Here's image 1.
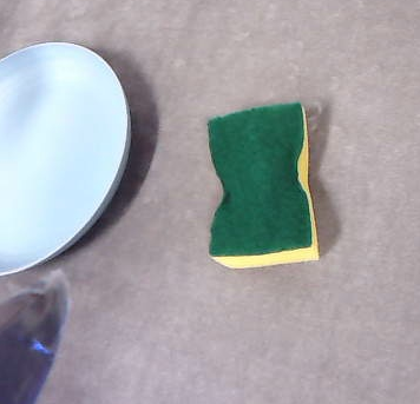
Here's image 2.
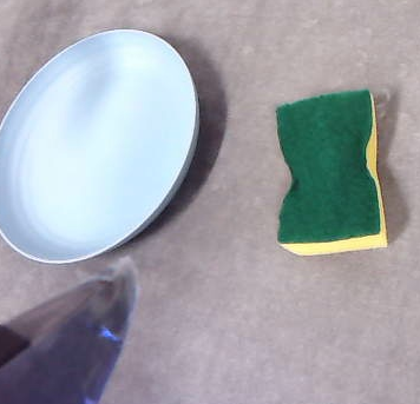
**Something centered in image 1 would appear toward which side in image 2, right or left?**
right

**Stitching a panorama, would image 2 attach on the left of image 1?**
yes

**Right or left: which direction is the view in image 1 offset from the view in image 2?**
right

